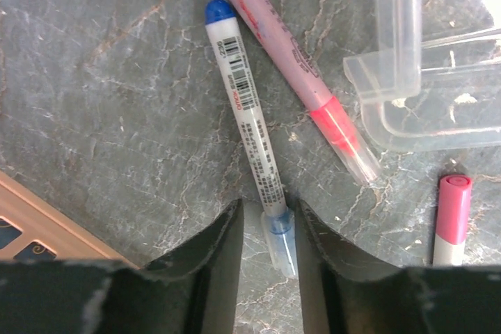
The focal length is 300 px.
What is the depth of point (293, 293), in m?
0.18
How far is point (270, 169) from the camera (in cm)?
13.6
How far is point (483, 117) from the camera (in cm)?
12.0
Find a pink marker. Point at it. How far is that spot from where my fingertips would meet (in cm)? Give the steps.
Where the fingertips would meet: pixel (268, 205), depth: about 14.9 cm
Pink marker: pixel (289, 56), depth: about 10.9 cm
Ahead = object depth - fingertip depth = 10.9 - 14.9 = -4.0 cm
Right of the fingertips: about 0.8 cm
Down from the fingertips: about -5.9 cm
Total distance = sqrt(ahead^2 + right^2 + down^2) = sqrt((-4.0)^2 + 0.8^2 + (-5.9)^2) = 7.2 cm
